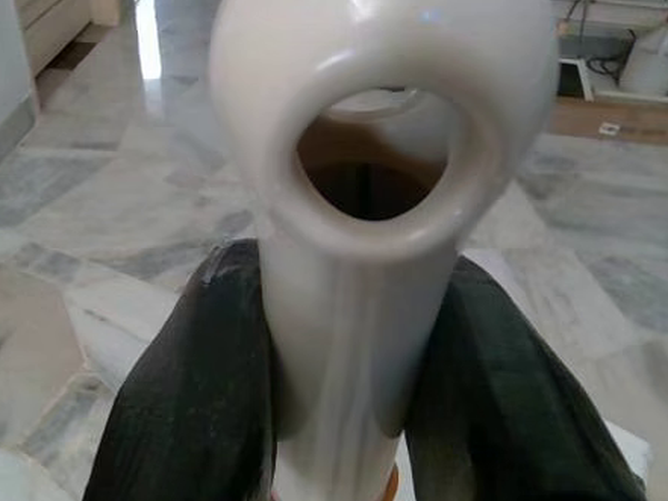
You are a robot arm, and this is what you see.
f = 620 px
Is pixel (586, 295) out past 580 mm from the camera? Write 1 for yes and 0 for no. 1
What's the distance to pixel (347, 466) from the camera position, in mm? 92 mm
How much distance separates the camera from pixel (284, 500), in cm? 10.0 cm
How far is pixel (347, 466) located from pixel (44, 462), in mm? 927 mm
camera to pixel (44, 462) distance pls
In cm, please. 87.3 cm
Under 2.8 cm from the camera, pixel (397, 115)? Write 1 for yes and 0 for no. 0
